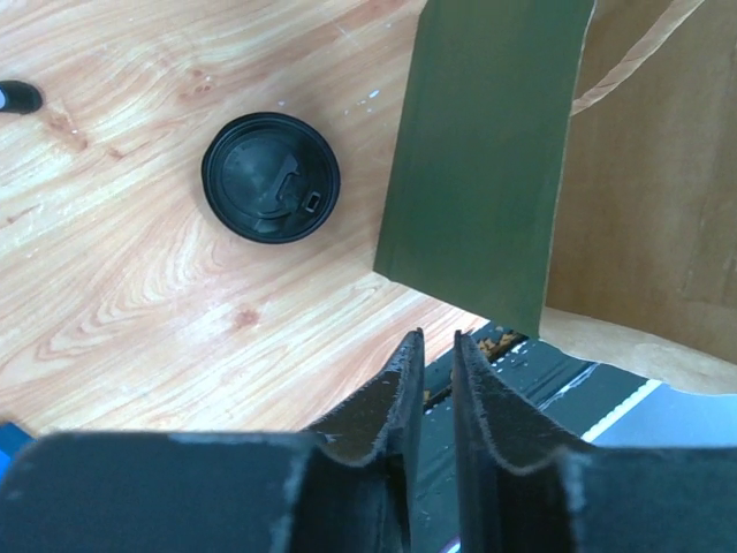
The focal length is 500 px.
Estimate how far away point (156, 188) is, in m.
0.345
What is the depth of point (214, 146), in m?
0.334
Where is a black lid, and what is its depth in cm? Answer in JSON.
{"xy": [270, 158], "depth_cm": 35.6}
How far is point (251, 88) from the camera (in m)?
0.359
